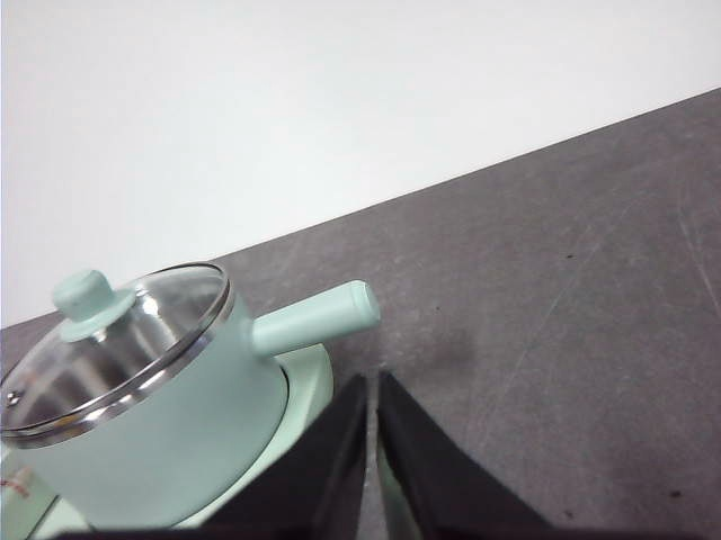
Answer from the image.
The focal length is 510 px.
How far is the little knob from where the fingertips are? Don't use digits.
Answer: Twenty-four centimetres.
